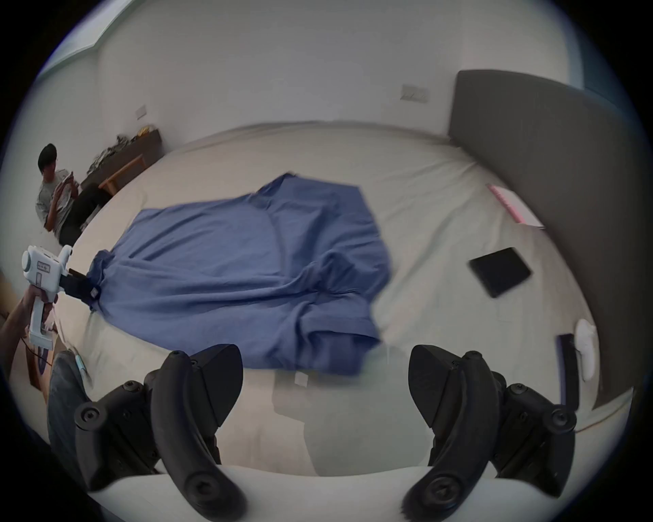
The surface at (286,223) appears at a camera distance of 12.6 inches.
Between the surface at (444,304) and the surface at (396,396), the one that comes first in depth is the surface at (396,396).
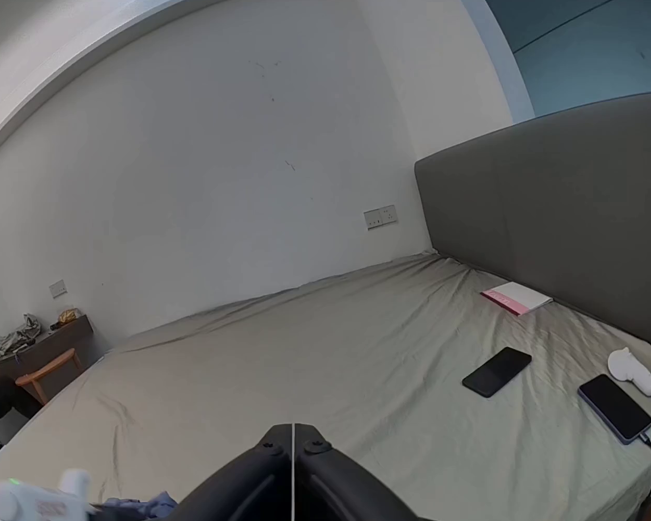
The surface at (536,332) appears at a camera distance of 23.9 inches.
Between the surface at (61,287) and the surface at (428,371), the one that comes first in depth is the surface at (428,371).
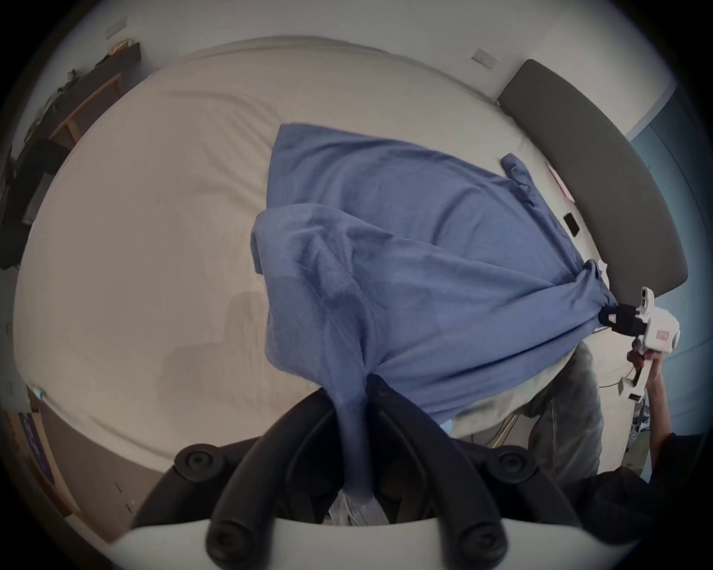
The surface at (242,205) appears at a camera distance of 7.1 inches.
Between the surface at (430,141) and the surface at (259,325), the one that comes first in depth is the surface at (259,325).
